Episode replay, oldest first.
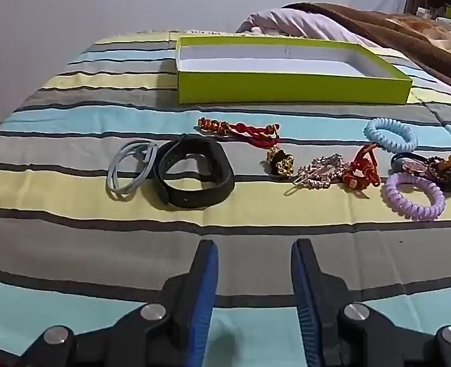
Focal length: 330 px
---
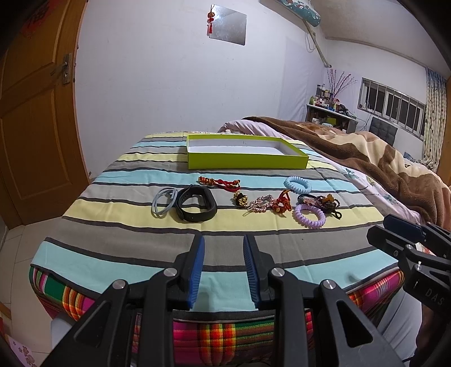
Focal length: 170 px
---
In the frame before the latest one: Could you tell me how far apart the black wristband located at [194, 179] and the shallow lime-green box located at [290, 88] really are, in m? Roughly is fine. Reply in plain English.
Estimated: 0.16 m.
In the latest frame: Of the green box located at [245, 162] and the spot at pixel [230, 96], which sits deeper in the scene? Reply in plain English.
That would be the spot at pixel [230, 96].
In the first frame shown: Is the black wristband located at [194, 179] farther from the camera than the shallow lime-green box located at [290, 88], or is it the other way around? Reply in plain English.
The shallow lime-green box.
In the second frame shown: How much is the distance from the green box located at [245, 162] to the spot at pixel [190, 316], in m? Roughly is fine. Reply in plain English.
0.29 m or so.
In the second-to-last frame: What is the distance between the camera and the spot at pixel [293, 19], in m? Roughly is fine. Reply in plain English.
0.74 m, roughly.
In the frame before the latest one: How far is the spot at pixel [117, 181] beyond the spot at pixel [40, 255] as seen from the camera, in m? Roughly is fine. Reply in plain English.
The spot at pixel [117, 181] is 0.06 m farther back.
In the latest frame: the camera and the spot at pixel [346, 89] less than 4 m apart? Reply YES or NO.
YES
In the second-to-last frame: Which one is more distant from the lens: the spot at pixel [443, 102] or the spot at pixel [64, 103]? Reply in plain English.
The spot at pixel [443, 102], it's more distant.
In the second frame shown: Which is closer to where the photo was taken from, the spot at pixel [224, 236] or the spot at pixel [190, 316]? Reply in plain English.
The spot at pixel [190, 316] is the nearer one.
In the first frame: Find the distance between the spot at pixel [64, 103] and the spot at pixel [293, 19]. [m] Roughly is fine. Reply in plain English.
About 0.64 m apart.
